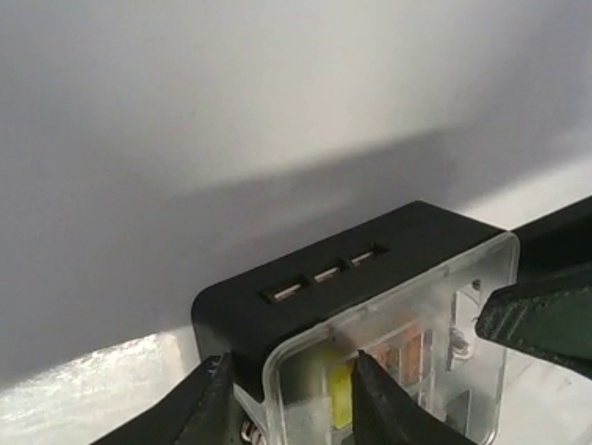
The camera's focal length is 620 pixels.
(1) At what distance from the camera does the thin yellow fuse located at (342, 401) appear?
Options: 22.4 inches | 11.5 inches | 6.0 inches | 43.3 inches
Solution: 6.0 inches
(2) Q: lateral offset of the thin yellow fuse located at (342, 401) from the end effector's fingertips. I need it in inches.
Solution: Right: 0.7 inches
